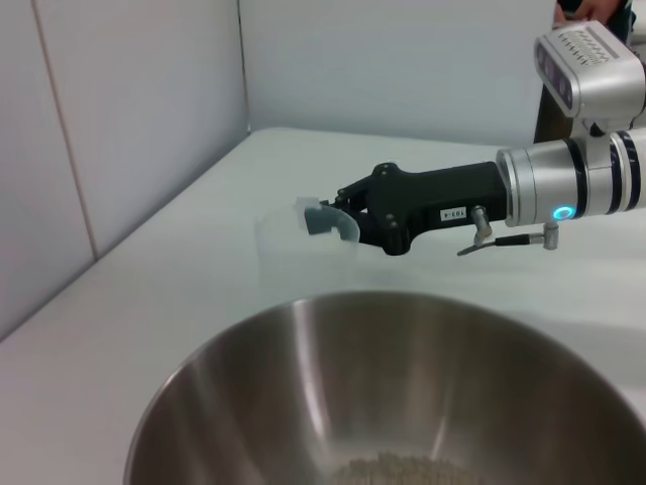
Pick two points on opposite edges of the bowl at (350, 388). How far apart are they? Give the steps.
True span ≈ 20.3 cm
Edges: (162, 388), (613, 388)
Span in pixels = 613 − 162 = 451 px
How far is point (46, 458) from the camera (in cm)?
37.0
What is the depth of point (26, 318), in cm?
49.3
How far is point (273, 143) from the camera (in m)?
0.791
